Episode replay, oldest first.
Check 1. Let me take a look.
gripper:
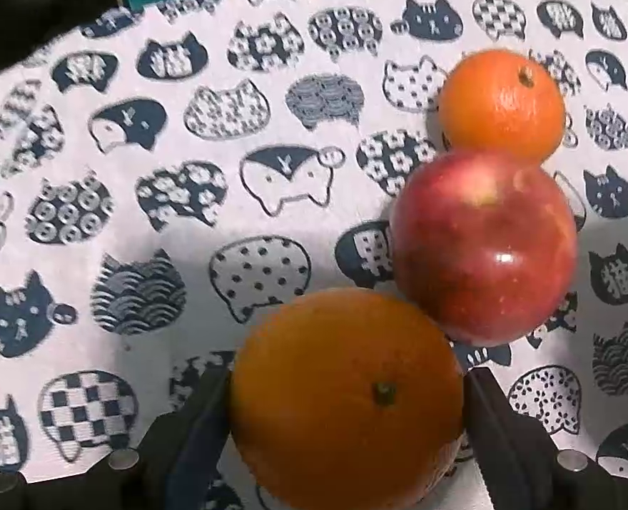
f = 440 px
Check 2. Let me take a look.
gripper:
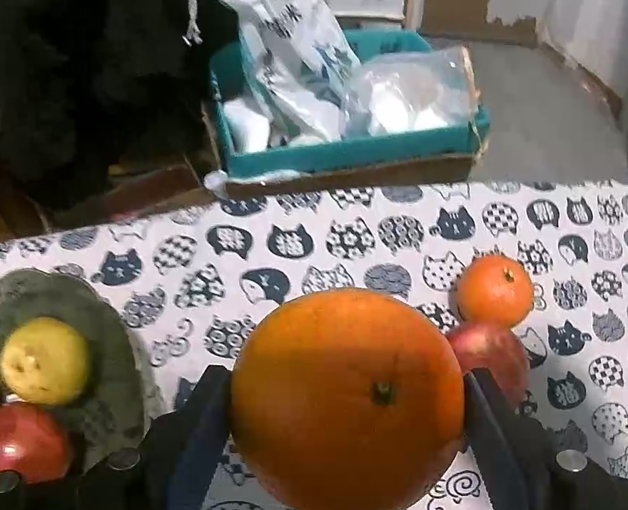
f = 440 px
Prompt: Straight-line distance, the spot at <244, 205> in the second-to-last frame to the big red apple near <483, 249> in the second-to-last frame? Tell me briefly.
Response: ~4.1 inches

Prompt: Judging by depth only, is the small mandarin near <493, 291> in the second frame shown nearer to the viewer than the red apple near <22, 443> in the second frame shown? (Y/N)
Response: N

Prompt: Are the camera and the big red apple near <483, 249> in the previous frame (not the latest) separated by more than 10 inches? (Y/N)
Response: N

